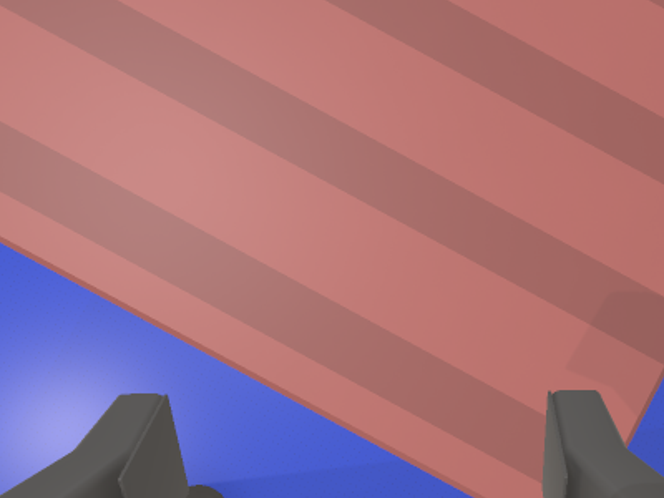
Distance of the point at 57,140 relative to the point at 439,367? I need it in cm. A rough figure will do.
14
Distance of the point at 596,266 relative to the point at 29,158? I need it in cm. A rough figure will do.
18
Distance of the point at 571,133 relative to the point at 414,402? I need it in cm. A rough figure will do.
10
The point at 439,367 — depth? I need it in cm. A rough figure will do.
24
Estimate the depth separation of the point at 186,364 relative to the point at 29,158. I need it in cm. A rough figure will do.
90
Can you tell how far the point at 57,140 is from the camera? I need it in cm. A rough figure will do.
26
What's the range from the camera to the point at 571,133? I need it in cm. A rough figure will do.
25
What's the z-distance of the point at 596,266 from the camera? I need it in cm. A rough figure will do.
24
